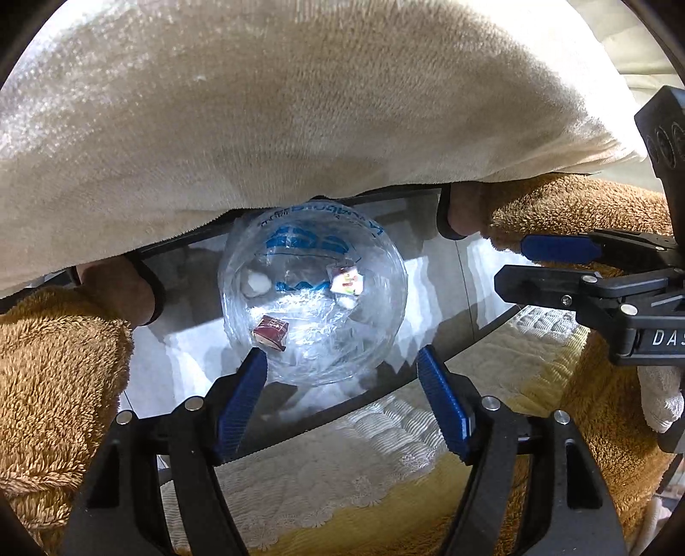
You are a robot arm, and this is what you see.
**How far is the surface at (165, 96) located from the surface at (476, 267)? Reply in plain English.**
Straight-line distance, the surface at (165, 96) to the surface at (476, 267): 68.4 centimetres.

**What depth would a depth sensor at the camera report for the white crumpled wad located at (256, 282)? Use a full sentence. If something is missing from the image, reply 'missing'.**
In camera coordinates, the white crumpled wad located at (256, 282) has a depth of 40.2 centimetres.

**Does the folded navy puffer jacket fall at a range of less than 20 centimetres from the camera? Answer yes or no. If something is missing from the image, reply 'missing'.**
missing

**how far away is the colourful wrapper located at (348, 279) from the camera in this shot
Use a full sentence. If something is missing from the image, reply 'missing'.**
The distance between the camera and the colourful wrapper located at (348, 279) comes out to 45.7 centimetres.

**depth of the surface at (472, 269)
Use a full sentence.**
Seen from the camera, the surface at (472, 269) lies at a depth of 60.7 centimetres.

